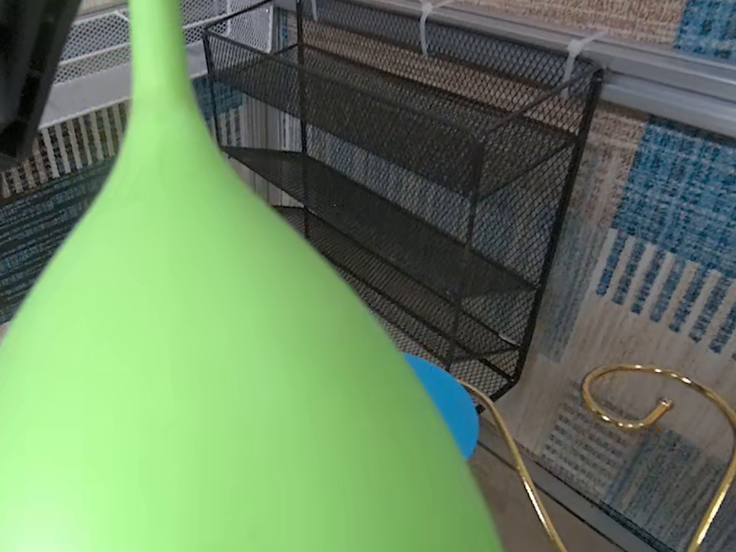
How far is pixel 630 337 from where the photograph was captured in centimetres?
61.5

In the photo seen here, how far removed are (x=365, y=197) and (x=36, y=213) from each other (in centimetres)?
37.4

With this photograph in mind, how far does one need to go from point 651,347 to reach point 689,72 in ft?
0.75

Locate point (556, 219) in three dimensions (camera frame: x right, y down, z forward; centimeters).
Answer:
(14.1, -3.9, 56.0)

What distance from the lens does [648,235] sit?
1.874 feet

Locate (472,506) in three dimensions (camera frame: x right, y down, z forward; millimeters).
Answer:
(11, 25, 75)

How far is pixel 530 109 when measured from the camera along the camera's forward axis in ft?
1.77

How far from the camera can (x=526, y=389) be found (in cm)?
70.5

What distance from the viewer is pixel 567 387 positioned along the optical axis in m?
0.67

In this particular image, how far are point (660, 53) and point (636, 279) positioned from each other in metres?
0.18

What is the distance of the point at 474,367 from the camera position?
68.6 centimetres

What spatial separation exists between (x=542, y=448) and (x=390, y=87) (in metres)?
0.39

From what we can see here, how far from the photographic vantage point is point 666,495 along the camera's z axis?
25.28 inches

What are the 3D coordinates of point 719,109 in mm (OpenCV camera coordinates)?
(203, -92, 461)

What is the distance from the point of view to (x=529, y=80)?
0.53m

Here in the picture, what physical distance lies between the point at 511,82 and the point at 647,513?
15.78 inches

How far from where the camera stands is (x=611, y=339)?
62.6cm
